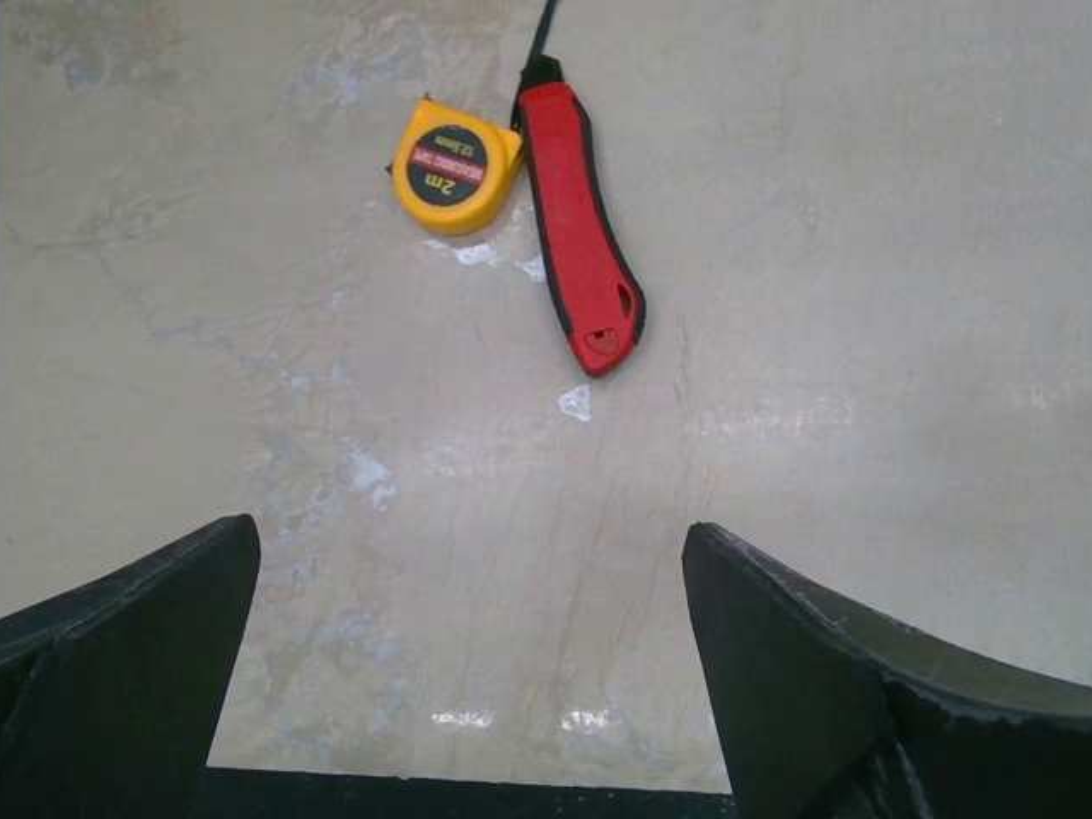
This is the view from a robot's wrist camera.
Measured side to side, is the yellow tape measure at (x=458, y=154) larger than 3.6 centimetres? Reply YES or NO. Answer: YES
